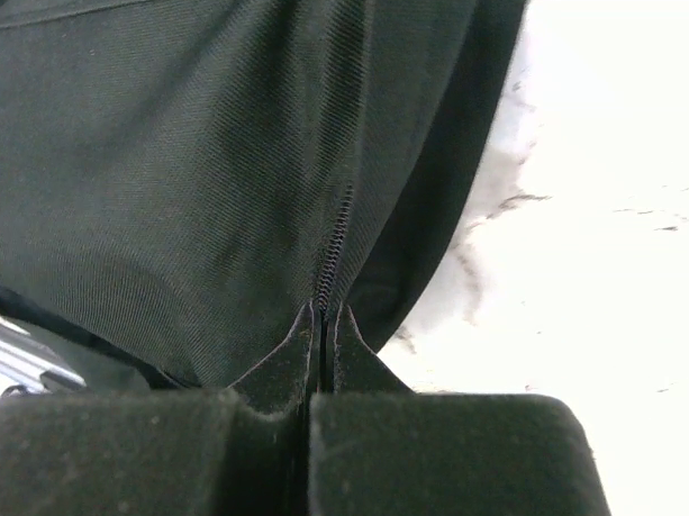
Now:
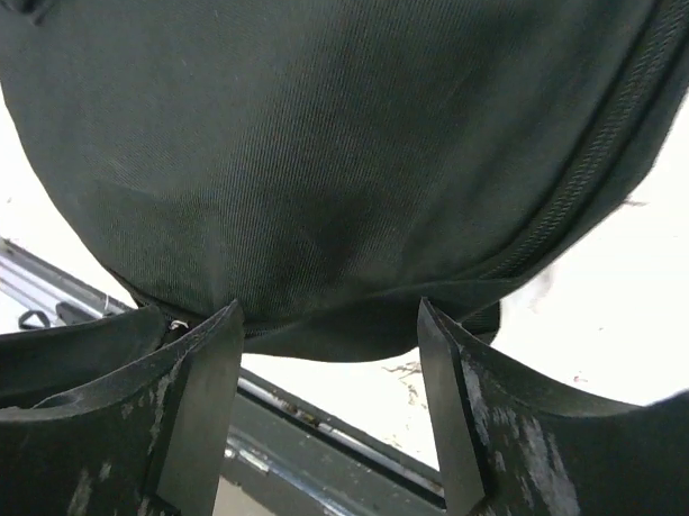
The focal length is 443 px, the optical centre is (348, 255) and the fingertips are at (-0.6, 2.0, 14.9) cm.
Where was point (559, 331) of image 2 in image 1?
[500, 340]
